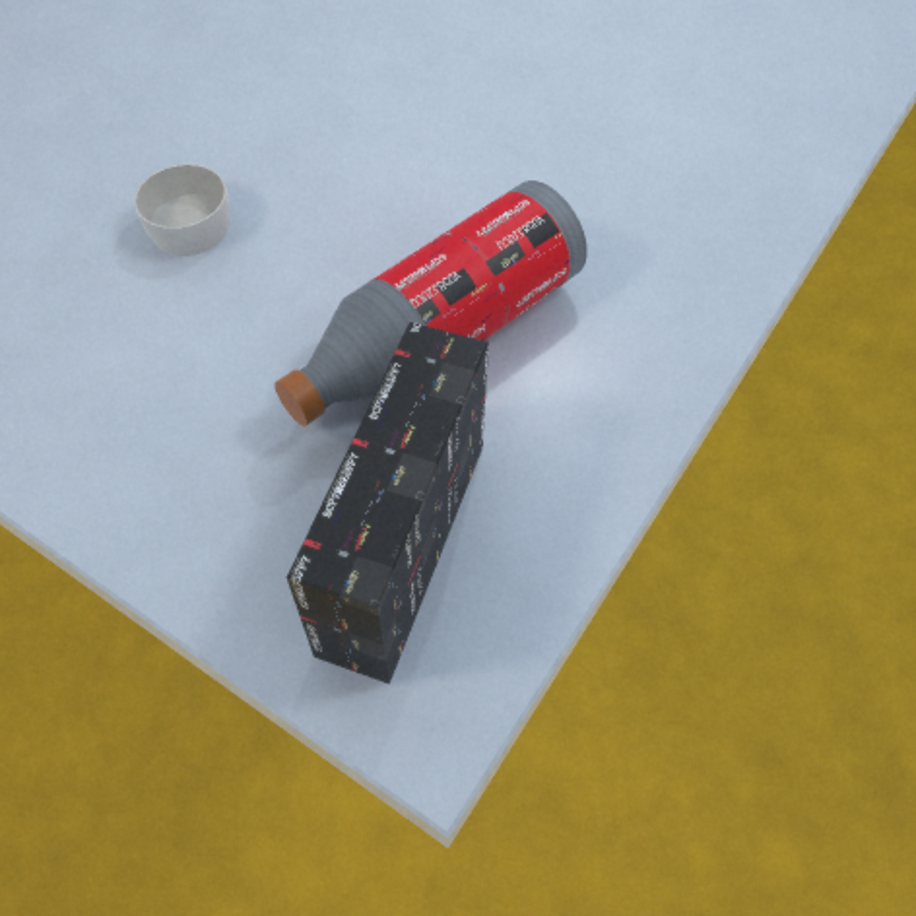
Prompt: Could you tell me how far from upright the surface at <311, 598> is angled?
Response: about 0 degrees

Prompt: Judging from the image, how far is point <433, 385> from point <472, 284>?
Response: about 10.8 cm

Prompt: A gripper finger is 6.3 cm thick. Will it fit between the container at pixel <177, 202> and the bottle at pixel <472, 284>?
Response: yep

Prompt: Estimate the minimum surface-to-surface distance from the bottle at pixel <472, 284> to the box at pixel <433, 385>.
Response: about 1.0 cm

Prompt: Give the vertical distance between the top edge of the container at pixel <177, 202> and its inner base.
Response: about 2.4 cm

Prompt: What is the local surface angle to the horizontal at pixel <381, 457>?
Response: about 0 degrees

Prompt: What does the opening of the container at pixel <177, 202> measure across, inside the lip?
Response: about 5.9 cm

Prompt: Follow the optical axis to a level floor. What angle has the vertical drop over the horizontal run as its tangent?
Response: about 58 degrees

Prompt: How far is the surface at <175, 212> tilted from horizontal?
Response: about 0 degrees

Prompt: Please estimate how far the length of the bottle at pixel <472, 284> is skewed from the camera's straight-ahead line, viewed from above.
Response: about 47 degrees

